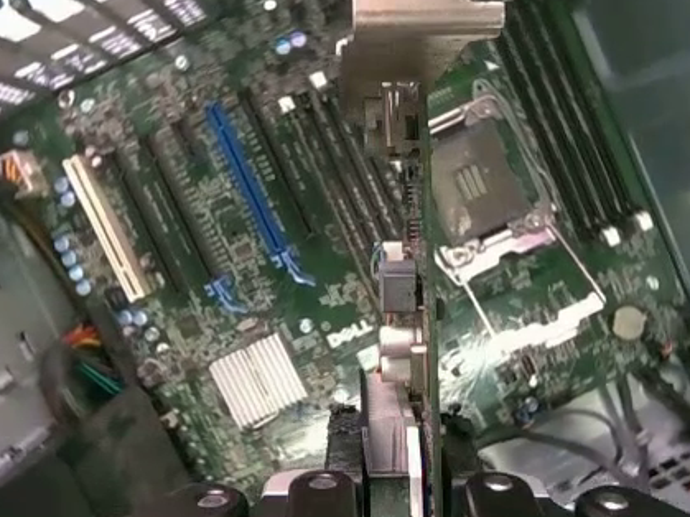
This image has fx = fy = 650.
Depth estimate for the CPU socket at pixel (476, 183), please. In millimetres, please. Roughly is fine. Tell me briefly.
It's roughly 368 millimetres from the lens.
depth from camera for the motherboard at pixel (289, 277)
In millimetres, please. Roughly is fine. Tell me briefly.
Roughly 375 millimetres.
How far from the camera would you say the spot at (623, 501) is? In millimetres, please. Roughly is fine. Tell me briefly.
I'd estimate 100 millimetres.
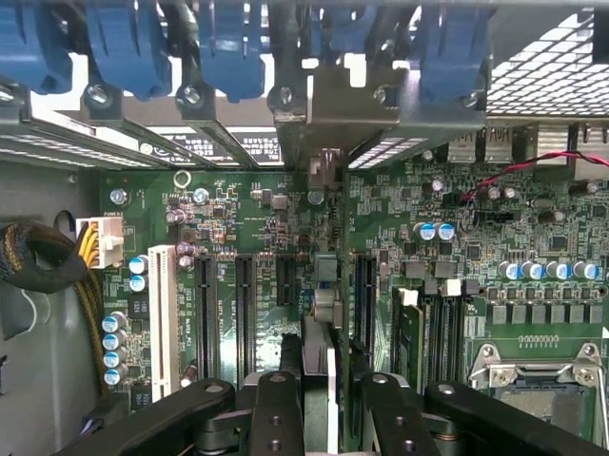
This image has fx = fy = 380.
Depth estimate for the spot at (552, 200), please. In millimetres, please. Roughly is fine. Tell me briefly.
It's roughly 194 millimetres from the lens.
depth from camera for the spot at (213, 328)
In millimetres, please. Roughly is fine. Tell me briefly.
Roughly 194 millimetres.
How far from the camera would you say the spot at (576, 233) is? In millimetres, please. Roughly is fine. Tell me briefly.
I'd estimate 197 millimetres.
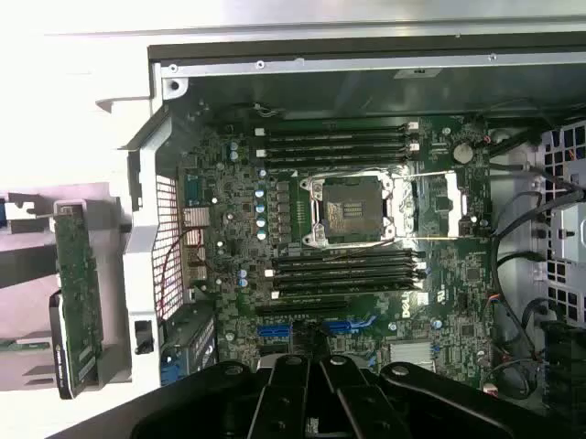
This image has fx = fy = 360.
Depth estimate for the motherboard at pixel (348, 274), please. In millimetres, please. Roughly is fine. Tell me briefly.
It's roughly 361 millimetres from the lens.
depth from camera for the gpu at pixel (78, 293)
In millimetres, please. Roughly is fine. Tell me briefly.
Roughly 313 millimetres.
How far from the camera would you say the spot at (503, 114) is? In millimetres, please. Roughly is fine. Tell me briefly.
I'd estimate 363 millimetres.
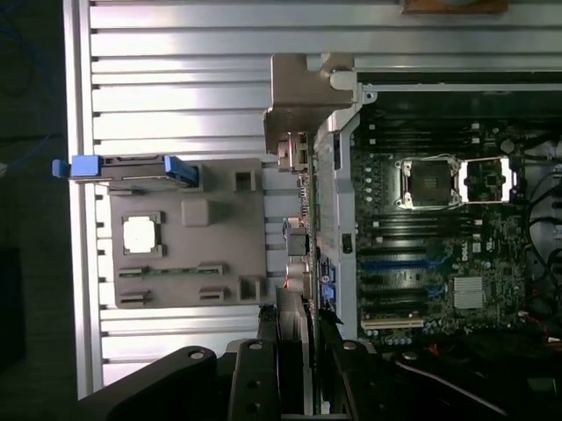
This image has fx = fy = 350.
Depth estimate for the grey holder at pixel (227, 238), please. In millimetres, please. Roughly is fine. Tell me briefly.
It's roughly 499 millimetres from the lens.
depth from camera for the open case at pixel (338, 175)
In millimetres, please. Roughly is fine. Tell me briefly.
Roughly 353 millimetres.
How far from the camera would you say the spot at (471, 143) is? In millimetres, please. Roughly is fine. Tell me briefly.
I'd estimate 489 millimetres.
